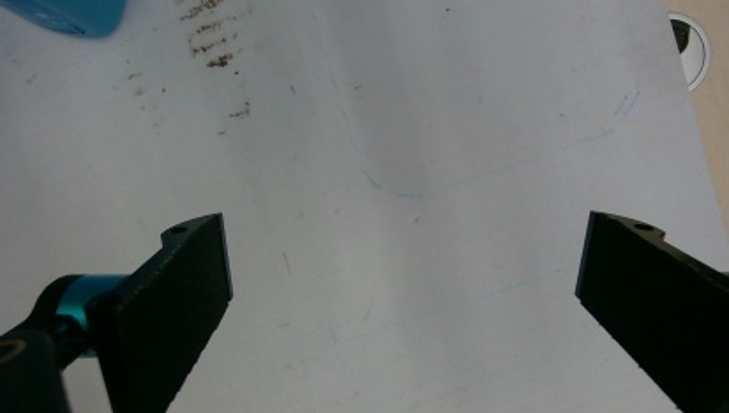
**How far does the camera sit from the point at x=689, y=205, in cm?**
From where the picture was taken, the point at x=689, y=205 is about 23.7 cm away.

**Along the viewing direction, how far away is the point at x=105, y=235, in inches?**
The point at x=105, y=235 appears at a camera distance of 9.4 in.

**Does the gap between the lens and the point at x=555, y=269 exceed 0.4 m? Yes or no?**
No.

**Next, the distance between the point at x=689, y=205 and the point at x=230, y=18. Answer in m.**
Measured point to point, the point at x=689, y=205 and the point at x=230, y=18 are 0.304 m apart.

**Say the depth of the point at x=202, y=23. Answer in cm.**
Along the camera's viewing axis, the point at x=202, y=23 is 23.1 cm out.

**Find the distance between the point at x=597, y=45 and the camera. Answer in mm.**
In camera coordinates, the point at x=597, y=45 has a depth of 231 mm.

